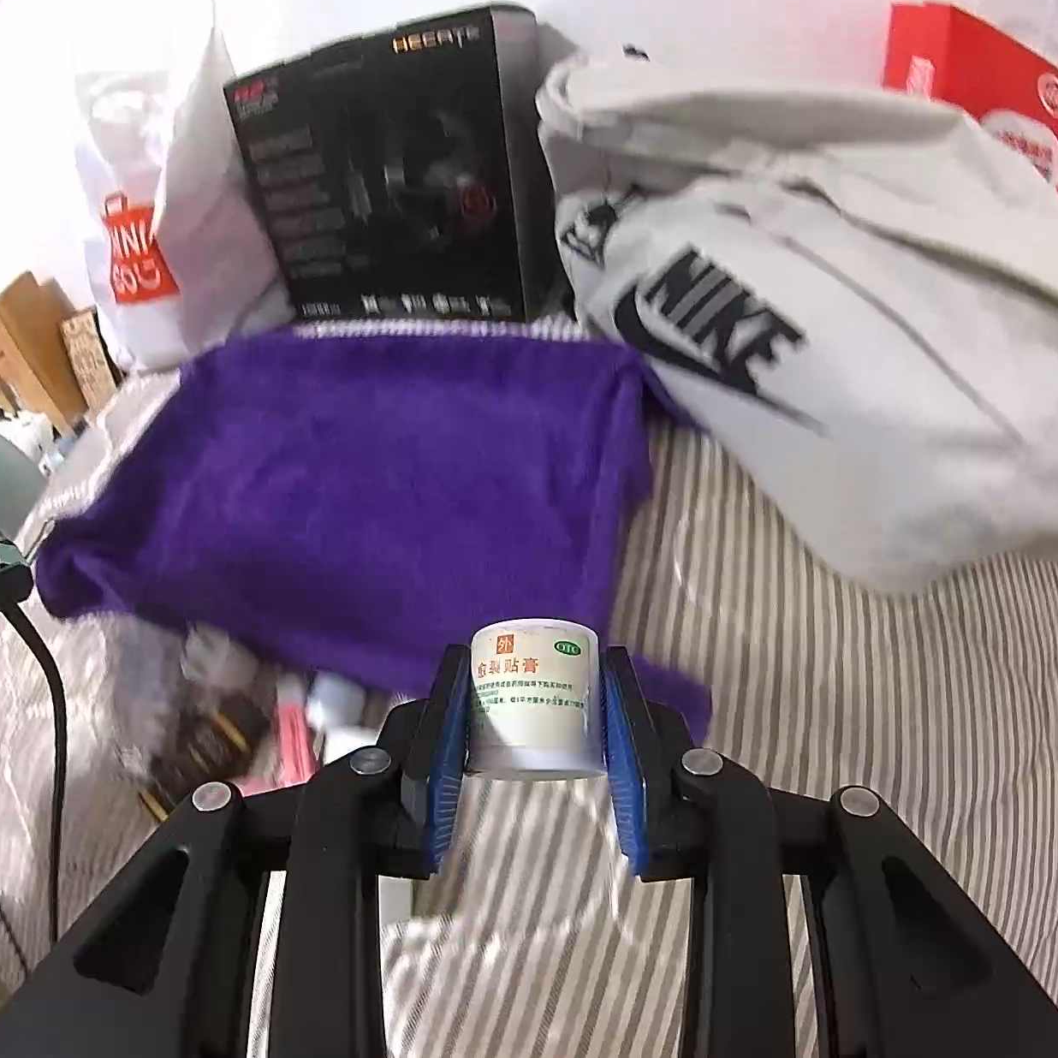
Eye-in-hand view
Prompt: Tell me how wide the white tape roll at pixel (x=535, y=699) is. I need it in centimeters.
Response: 2.5

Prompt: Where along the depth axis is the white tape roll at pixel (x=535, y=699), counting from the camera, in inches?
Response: 3.8

